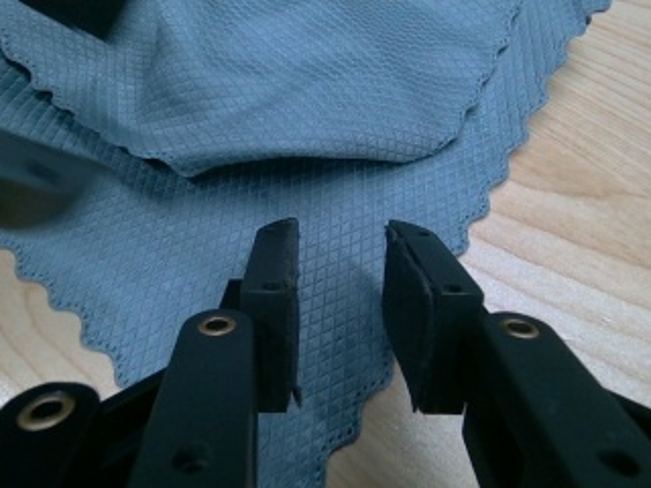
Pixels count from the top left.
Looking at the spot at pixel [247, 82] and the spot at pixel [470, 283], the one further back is the spot at pixel [247, 82].
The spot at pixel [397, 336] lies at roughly 0.085 metres from the camera.
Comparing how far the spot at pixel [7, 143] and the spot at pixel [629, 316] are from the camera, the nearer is the spot at pixel [7, 143].
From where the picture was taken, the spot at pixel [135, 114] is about 0.126 metres away.
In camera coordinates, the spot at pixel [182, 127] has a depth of 0.116 metres.
